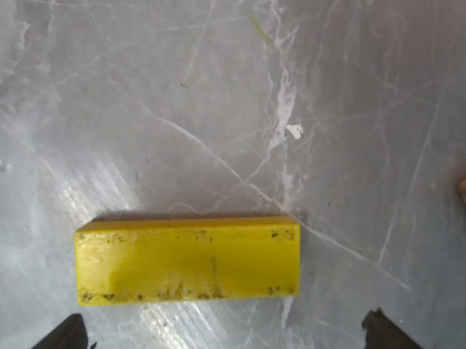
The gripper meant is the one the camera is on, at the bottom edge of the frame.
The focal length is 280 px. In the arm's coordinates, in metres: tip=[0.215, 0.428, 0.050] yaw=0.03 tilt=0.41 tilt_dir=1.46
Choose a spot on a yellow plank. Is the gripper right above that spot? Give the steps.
Yellow plank: at (186, 261)
Spot straight below the gripper: (226, 299)
Error right in the image ≈ -0.016 m
Error up in the image ≈ 0.015 m
Image right, in the arm's axes = (cos(yaw), sin(yaw)) = (cos(0.03), sin(0.03)) = (1.000, 0.030)
Image up, in the arm's axes = (-sin(yaw), cos(yaw)) = (-0.030, 1.000)
Move = error right × image right + error up × image up = -0.016 × (1.000, 0.030) + 0.015 × (-0.030, 1.000) = (-0.016, 0.015) m
Target = tip + move = (0.215, 0.428) + (-0.016, 0.015) = (0.199, 0.443) m
Distance to move = √((-0.016)² + 0.015²) = 0.022 m
Lined up (within 0.02 m)? 0.022 ≥ 0.02, so no
